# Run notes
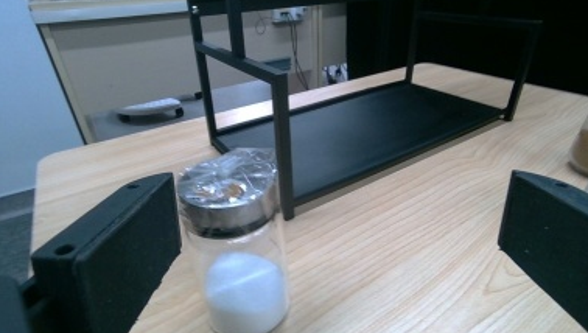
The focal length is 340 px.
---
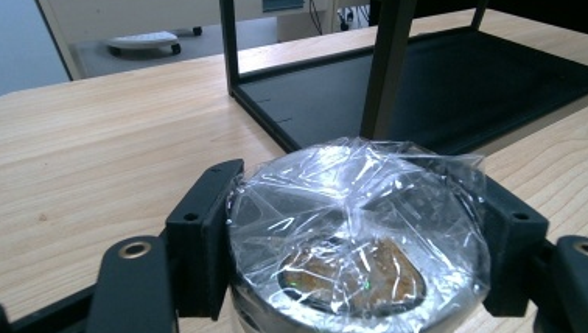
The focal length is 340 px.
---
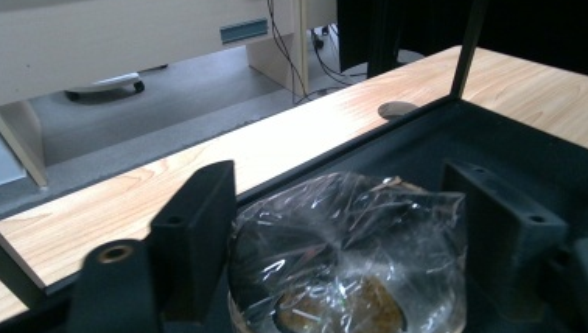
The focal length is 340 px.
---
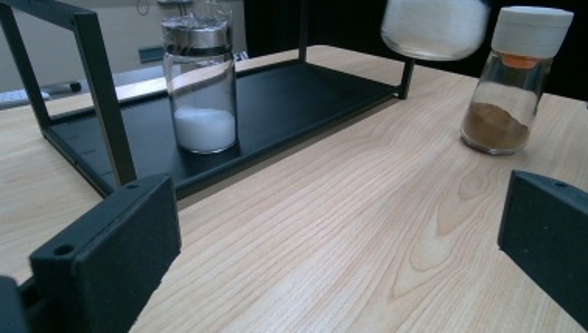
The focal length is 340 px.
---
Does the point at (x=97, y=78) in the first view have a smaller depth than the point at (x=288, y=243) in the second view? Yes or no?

no

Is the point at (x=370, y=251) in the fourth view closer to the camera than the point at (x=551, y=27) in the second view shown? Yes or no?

yes

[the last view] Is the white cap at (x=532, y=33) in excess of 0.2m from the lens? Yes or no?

yes

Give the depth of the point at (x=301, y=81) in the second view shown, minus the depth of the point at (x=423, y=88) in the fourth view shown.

-0.186m

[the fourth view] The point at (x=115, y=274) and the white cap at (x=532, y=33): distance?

0.401m

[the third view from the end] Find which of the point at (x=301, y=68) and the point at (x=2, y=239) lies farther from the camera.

the point at (x=301, y=68)

